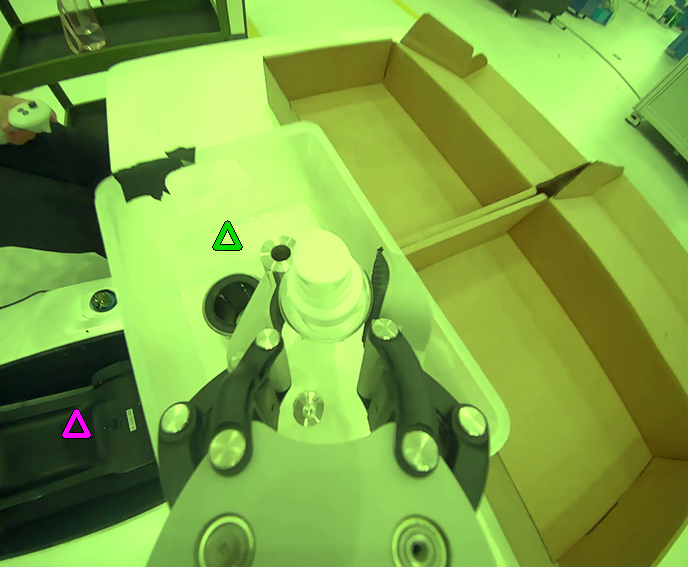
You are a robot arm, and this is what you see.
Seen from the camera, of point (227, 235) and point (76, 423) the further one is point (76, 423).
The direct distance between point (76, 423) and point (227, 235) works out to 52.0 centimetres.
